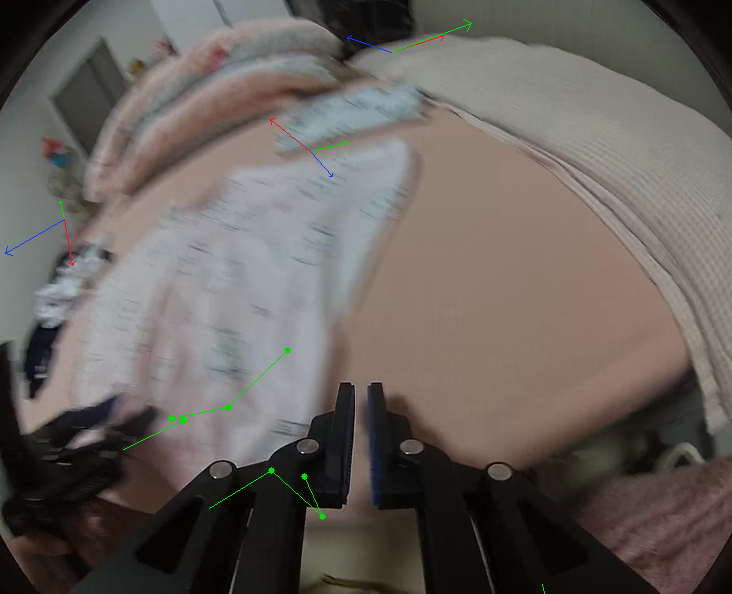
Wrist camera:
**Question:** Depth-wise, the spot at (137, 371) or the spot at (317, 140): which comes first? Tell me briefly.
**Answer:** Looks like the spot at (137, 371).

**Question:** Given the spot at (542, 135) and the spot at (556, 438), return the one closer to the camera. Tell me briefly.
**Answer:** The spot at (556, 438) is the nearer one.

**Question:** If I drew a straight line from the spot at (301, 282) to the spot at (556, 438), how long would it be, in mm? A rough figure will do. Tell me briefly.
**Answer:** 192 mm

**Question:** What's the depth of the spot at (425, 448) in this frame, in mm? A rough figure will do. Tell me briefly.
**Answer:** Looks like 79 mm.

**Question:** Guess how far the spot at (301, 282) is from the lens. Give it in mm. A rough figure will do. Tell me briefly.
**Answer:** The camera is 201 mm from the spot at (301, 282).

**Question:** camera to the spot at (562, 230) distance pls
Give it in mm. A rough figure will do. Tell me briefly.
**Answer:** 176 mm, roughly.

